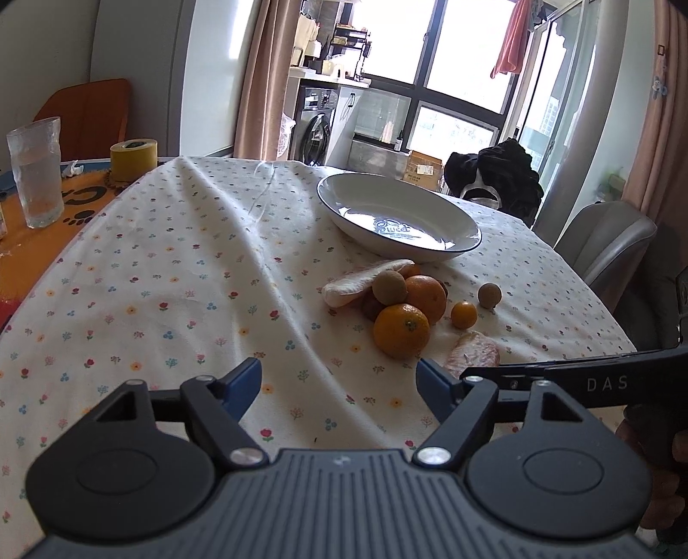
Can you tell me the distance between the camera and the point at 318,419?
0.568ft

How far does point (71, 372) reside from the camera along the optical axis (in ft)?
0.487

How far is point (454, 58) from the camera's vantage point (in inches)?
82.43

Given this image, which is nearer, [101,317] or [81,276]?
[101,317]

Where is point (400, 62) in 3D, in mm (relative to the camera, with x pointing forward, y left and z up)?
(2299, -535, 2001)

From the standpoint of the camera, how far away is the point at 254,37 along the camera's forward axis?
893 mm

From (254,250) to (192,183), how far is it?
19.6 centimetres

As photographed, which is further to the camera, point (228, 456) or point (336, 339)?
point (336, 339)

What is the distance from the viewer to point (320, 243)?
1.088 ft

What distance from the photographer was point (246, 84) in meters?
1.001

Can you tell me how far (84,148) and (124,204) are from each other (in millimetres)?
764

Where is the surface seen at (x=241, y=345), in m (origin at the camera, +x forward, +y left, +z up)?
(0.210, 0.068, -0.040)

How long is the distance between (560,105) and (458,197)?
0.866 meters

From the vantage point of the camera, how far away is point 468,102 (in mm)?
2295

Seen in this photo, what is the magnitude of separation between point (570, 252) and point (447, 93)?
6.434 ft

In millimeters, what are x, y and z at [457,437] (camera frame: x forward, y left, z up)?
(65, -27, -35)

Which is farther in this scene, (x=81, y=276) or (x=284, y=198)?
(x=284, y=198)

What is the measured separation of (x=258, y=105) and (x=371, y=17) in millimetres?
2084

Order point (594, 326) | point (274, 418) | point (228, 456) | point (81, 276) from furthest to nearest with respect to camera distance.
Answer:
point (594, 326), point (81, 276), point (274, 418), point (228, 456)

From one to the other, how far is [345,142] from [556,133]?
1.737 m

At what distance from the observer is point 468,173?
1200 mm

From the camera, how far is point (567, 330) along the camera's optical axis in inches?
12.09

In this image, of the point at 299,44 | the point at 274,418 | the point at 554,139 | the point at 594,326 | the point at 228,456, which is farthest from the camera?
the point at 299,44
